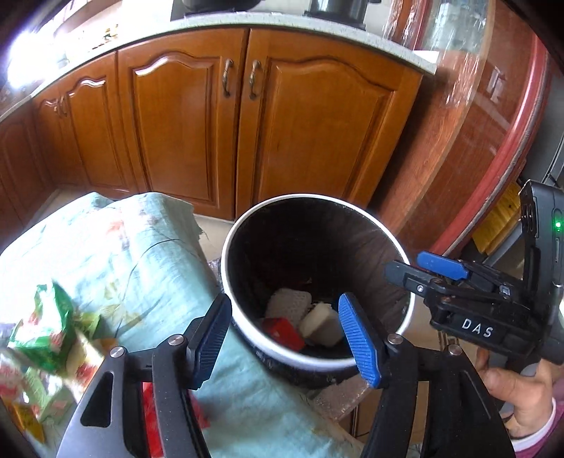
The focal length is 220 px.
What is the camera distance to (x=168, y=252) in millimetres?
206

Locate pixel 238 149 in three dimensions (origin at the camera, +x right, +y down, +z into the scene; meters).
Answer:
(-0.119, -0.217, 0.519)

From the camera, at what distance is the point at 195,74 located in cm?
38.8

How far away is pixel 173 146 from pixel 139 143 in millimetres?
134

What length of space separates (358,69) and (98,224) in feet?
1.73

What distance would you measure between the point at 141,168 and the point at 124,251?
1.804 feet

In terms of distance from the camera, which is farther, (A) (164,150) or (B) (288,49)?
(A) (164,150)

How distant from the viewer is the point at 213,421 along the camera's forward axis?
116 millimetres

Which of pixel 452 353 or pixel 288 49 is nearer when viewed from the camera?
pixel 452 353

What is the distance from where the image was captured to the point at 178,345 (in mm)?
69

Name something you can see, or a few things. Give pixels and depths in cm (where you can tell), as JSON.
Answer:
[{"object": "round bin", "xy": [246, 225], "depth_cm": 24.5}, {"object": "red carton", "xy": [282, 331]}, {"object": "curved red-edged glass panel", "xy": [493, 141]}, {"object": "white foam block", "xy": [323, 322]}, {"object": "pale green flowered cloth", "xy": [123, 253], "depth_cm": 19.4}]

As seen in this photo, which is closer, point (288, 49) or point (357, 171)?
point (288, 49)

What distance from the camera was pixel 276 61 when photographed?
1.188 ft

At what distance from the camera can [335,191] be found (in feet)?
1.84

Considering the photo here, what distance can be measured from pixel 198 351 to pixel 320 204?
23.7cm

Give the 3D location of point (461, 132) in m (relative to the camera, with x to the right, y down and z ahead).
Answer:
(0.403, -0.240, 0.354)

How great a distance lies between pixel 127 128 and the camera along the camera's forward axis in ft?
1.62

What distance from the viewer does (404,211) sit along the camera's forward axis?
0.55 metres
